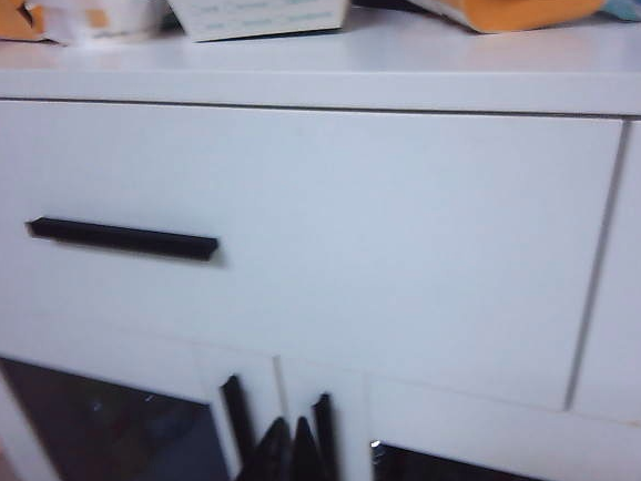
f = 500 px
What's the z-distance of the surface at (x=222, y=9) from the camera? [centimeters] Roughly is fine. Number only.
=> 33
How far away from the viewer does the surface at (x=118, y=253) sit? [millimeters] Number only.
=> 367
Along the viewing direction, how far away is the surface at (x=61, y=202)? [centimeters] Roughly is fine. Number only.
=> 36
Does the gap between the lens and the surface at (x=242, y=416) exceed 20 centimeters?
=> yes
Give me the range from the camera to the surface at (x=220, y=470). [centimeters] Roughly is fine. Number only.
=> 50
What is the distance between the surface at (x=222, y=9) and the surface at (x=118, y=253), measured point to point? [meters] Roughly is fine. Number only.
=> 0.18
